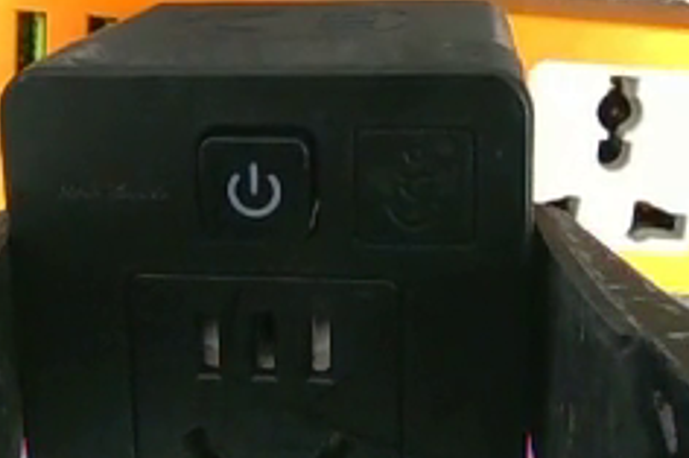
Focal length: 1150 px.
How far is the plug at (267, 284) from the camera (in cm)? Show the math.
True size ~ 5.8 cm
Opposite edges: (13, 284), (529, 284)
Apparent size = 529 - 13 = 516 px
Depth = focal length * true size / apparent size = 1150 * 5.8 / 516 = 12.9 cm
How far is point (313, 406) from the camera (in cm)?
12.7
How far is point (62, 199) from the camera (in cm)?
12.7
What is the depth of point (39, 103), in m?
0.13
